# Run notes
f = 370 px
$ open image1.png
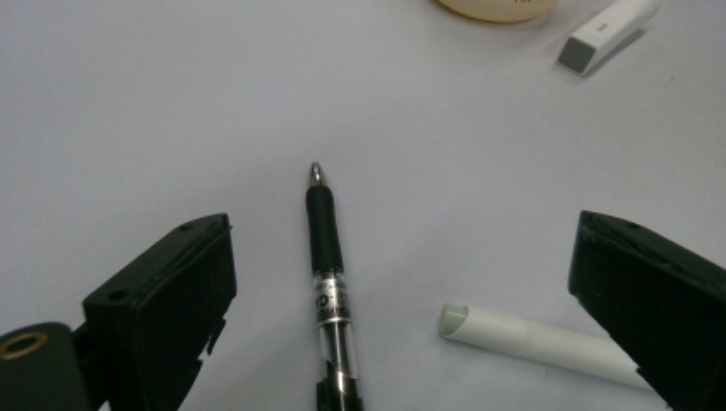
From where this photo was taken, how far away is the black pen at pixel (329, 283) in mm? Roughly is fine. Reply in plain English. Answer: 133 mm.
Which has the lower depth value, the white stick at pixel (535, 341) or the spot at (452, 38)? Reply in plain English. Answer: The white stick at pixel (535, 341), by the look of it.
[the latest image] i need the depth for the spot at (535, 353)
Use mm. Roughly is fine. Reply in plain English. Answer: It's roughly 126 mm from the lens.
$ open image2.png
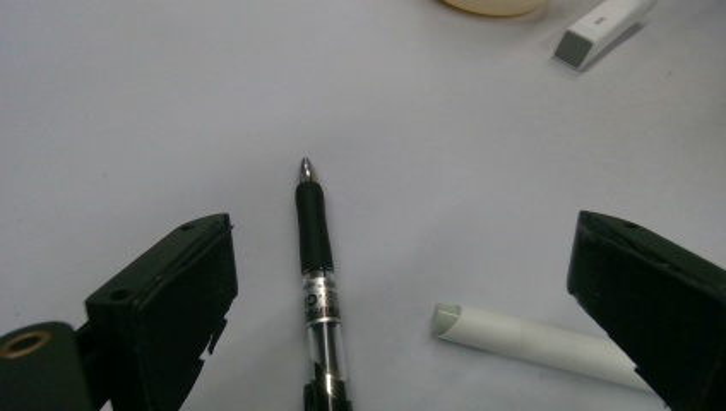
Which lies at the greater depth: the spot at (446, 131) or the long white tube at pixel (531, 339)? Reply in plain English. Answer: Looks like the spot at (446, 131).
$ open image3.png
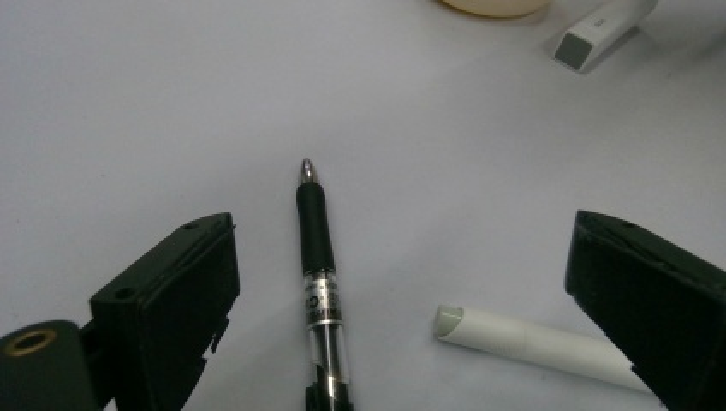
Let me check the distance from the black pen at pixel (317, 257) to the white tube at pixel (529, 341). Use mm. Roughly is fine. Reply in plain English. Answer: About 77 mm, straight-line.
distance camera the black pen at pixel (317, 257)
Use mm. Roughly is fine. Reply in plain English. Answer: Roughly 134 mm from the viewpoint.
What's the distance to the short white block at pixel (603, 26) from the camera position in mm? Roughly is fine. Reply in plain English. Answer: Looks like 216 mm.
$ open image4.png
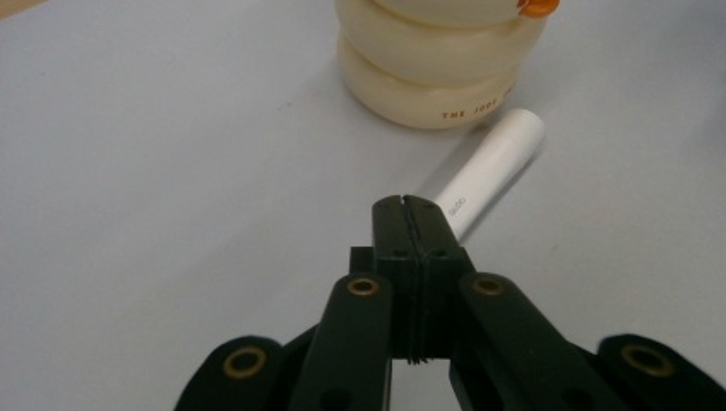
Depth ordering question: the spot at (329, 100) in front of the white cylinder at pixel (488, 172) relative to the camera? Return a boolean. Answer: false
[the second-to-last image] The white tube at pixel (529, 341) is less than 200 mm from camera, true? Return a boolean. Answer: true
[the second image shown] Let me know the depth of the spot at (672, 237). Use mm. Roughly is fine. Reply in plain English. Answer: 159 mm.
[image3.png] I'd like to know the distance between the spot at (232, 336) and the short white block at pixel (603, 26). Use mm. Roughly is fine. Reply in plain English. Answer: approx 255 mm
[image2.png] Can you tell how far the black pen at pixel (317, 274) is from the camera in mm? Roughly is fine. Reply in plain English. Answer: I'd estimate 131 mm.
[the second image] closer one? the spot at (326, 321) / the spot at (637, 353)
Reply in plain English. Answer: Pretty sure it's the spot at (637, 353).
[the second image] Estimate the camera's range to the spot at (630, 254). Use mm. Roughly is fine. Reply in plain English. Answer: Roughly 71 mm.
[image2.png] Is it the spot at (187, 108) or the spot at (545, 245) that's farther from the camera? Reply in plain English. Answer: The spot at (187, 108) lies farther out.
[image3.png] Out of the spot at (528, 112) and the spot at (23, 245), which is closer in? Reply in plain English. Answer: The spot at (23, 245), it seems.
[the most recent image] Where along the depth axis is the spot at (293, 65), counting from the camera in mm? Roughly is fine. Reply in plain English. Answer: Roughly 228 mm.
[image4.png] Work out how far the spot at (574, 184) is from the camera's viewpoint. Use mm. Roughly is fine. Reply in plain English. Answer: The camera is 196 mm from the spot at (574, 184).
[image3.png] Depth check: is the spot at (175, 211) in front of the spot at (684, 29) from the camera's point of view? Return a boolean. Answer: true
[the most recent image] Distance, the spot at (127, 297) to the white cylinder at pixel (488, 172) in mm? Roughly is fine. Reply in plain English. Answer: Roughly 173 mm.
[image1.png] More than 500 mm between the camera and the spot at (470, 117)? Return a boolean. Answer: false
